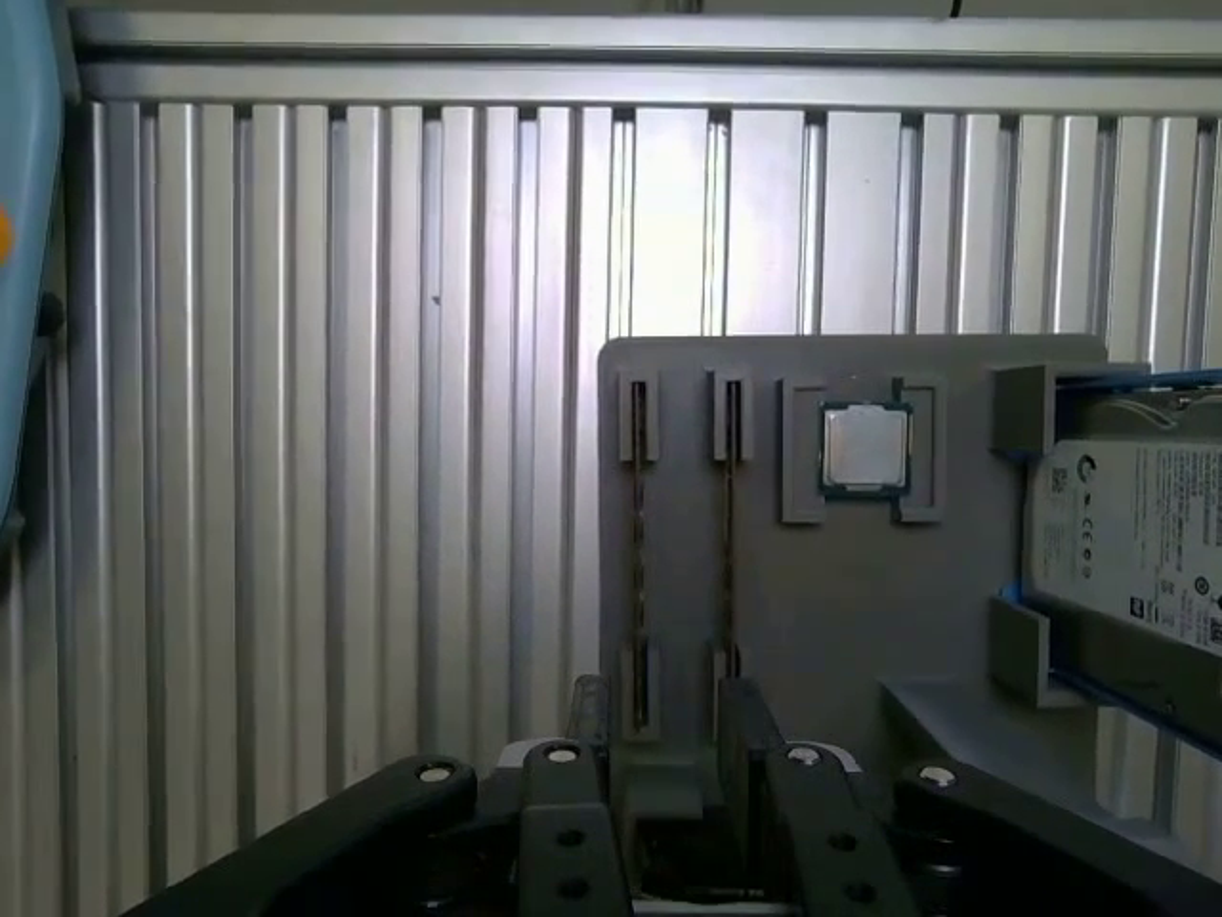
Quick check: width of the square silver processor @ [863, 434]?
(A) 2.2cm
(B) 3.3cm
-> B
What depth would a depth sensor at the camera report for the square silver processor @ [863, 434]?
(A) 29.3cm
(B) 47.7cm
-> A
